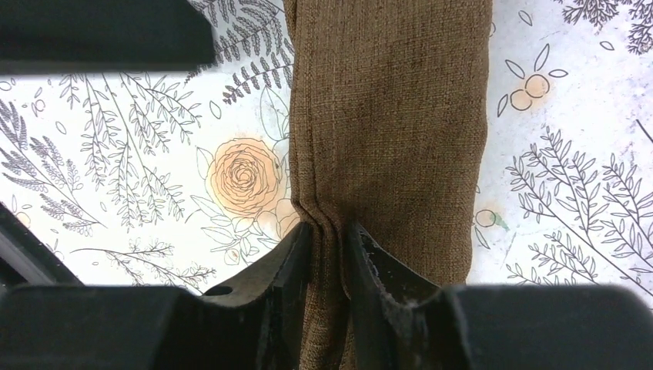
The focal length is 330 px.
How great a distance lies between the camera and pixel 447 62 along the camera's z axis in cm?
12.2

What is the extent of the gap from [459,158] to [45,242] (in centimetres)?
22.5

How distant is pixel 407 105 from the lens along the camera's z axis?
0.129 meters

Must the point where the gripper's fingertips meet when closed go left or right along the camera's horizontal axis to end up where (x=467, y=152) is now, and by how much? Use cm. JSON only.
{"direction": "right", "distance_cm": 5.5}

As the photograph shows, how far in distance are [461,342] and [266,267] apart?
0.068m

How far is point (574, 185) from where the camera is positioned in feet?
0.456

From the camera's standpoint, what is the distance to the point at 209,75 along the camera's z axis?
159mm

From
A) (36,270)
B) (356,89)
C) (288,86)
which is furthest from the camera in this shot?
(36,270)

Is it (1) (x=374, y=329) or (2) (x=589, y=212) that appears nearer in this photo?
(1) (x=374, y=329)

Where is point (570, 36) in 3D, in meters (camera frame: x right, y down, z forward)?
(0.096, -0.061, 0.132)

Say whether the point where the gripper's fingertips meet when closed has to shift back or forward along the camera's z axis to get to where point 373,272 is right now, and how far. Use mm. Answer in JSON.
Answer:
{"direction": "back", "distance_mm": 61}

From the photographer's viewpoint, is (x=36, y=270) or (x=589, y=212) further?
(x=36, y=270)

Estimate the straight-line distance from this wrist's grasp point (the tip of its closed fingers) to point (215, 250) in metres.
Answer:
0.063

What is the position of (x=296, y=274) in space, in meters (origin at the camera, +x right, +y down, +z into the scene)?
(-0.010, 0.026, 0.101)

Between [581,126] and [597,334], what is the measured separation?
0.137 meters

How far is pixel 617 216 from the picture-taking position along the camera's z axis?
138 mm

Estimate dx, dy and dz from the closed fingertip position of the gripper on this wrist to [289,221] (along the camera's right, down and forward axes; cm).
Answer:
(-1.8, -0.2, 1.3)

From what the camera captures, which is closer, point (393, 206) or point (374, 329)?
point (374, 329)

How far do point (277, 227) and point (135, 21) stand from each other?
0.342 feet

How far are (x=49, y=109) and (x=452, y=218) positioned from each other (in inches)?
8.30

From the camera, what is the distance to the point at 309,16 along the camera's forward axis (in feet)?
0.435

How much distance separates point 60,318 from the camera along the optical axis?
1.26 inches

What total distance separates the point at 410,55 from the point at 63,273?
22.0 centimetres

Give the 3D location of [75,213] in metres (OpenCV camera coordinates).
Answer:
(-0.140, 0.013, 0.182)

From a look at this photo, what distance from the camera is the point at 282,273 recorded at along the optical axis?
0.089 m

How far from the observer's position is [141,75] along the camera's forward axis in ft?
0.540

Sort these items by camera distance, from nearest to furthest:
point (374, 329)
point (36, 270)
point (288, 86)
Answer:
1. point (374, 329)
2. point (288, 86)
3. point (36, 270)
